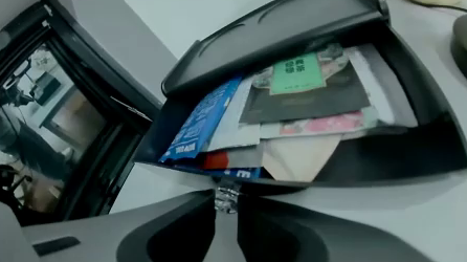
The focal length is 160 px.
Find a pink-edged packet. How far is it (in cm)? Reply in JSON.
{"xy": [327, 126], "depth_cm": 7.9}
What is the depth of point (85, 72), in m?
0.540
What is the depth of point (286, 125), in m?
0.094
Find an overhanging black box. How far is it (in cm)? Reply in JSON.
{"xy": [284, 23], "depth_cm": 13.1}
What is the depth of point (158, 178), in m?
0.213
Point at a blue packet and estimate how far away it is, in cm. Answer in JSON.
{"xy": [199, 116], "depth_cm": 14.3}
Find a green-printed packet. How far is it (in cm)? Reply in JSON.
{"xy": [305, 77], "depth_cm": 10.2}
